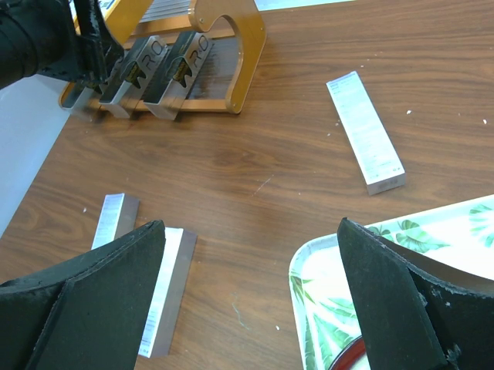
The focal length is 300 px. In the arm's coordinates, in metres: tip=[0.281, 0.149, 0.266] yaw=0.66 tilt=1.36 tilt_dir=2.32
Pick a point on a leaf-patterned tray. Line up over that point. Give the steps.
Leaf-patterned tray: pixel (453, 234)
Spot straight below the gripper: (335, 292)
Error right in the picture ≈ 0.134 m
Error up in the picture ≈ 0.052 m
Picture right, in the arm's axes = (cos(yaw), sin(yaw)) = (cos(0.66), sin(0.66)) = (0.790, 0.613)
Picture up, in the arm's axes = (-sin(yaw), cos(yaw)) = (-0.613, 0.790)
Move = error right × picture right + error up × picture up = 0.134 × (0.790, 0.613) + 0.052 × (-0.613, 0.790) = (0.074, 0.123) m
New position = tip + move = (0.281, 0.149) + (0.074, 0.123) = (0.355, 0.272) m
Length of the move = √(0.074² + 0.123²) = 0.144 m
Already lined up (within 0.02 m)? 0.144 ≥ 0.02, so no
